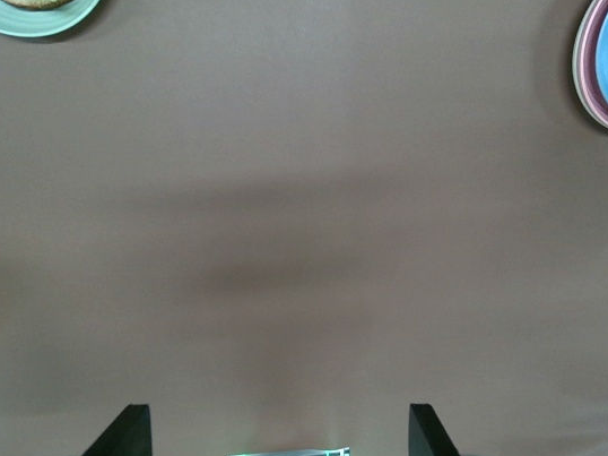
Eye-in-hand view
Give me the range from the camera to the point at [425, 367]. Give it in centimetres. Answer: 63.6 centimeters
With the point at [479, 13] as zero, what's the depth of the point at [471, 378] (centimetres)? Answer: 15.2 centimeters
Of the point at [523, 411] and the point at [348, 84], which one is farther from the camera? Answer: the point at [523, 411]
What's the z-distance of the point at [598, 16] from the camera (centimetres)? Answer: 48.6 centimeters
